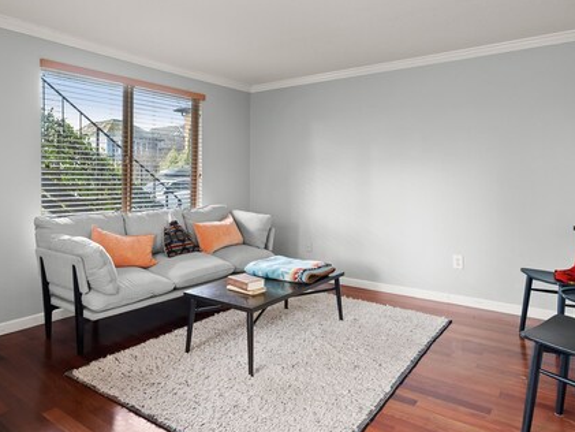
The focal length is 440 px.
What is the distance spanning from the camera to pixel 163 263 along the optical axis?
144 inches

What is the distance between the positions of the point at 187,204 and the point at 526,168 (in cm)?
331

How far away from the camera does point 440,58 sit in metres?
4.31

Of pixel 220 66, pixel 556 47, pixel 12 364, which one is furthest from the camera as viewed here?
pixel 220 66

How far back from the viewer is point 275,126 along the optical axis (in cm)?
542

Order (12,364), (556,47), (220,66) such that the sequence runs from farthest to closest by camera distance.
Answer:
(220,66)
(556,47)
(12,364)

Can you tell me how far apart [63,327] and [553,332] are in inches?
128

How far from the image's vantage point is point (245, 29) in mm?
3433

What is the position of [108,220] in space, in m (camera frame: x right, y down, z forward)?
(-1.53, 0.04, 3.62)

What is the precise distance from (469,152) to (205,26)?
8.70ft

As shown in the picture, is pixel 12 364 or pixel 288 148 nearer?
pixel 12 364

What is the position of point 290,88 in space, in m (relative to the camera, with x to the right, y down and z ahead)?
(0.02, -1.55, 5.28)

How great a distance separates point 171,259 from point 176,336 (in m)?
0.81

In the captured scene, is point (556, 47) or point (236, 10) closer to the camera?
point (236, 10)

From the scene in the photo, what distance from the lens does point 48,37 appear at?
130 inches

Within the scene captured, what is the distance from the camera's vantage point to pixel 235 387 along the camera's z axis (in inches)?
99.3

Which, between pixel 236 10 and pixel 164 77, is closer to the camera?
pixel 236 10

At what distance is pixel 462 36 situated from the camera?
379cm

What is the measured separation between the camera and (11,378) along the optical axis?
8.26ft

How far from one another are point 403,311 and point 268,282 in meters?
1.39

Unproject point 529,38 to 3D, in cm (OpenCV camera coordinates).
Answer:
(202, -151, 391)

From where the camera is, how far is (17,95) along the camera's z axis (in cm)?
316

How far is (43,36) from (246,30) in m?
1.65
